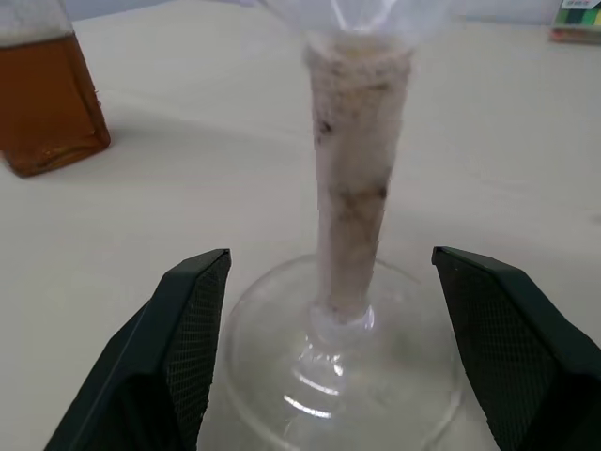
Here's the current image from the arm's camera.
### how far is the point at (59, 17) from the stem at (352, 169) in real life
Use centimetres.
18.5 centimeters.

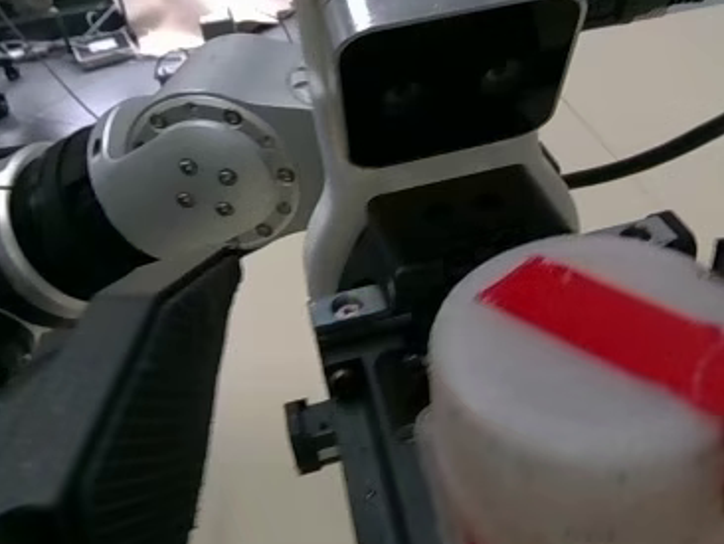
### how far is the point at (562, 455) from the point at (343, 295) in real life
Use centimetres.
7.8 centimeters.

